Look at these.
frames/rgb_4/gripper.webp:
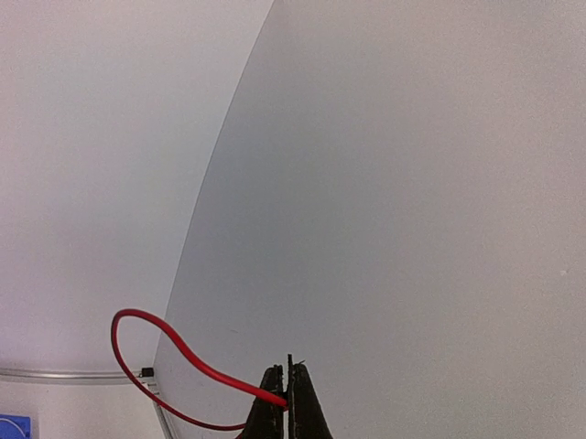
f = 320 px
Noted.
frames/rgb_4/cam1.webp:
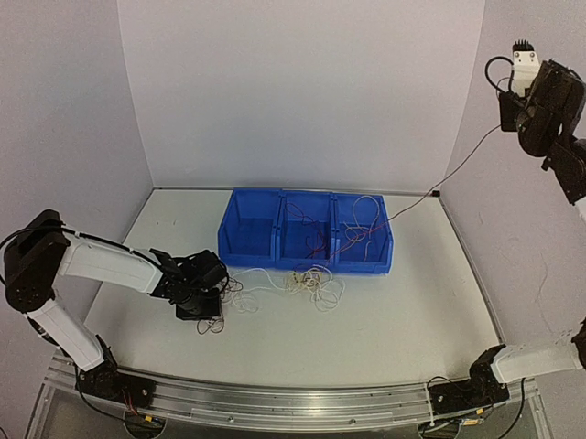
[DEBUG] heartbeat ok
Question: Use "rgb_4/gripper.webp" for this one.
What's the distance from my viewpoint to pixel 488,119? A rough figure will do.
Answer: 0.21 metres.

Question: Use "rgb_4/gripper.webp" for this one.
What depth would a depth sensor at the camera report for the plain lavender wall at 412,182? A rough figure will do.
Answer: 0.26 metres.

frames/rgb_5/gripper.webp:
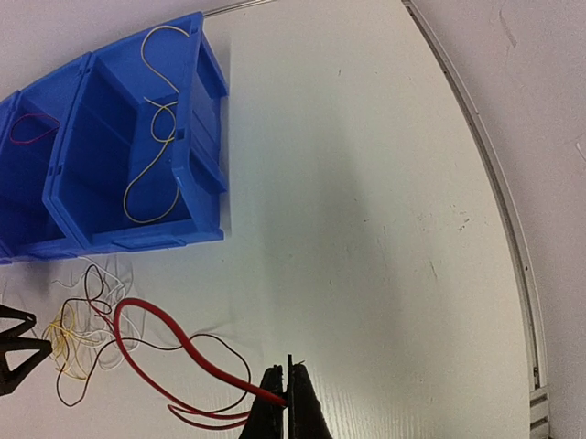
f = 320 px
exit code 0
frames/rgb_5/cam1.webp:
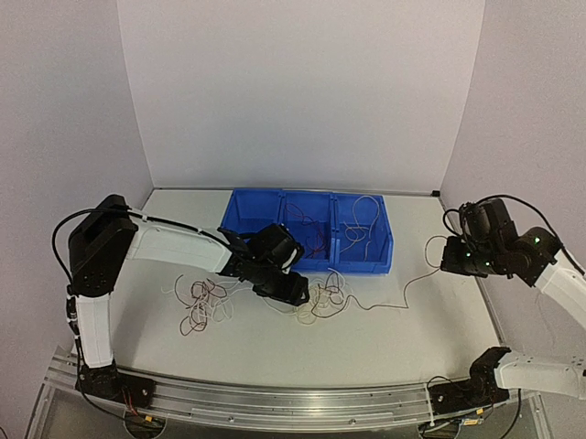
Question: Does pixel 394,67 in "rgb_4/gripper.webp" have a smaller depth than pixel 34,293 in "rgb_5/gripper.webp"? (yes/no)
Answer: Yes.

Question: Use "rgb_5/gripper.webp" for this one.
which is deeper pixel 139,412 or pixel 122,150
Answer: Pixel 122,150.

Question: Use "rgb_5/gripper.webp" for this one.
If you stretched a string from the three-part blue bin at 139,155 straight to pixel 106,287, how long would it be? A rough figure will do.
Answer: 0.17 metres.

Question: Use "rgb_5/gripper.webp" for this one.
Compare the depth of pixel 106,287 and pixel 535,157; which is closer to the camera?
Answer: Pixel 535,157.

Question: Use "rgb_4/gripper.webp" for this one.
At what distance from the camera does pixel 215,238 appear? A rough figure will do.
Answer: 0.51 metres.

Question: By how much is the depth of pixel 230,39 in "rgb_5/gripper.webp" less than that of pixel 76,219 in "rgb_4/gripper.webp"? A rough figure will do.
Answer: 0.06 metres.

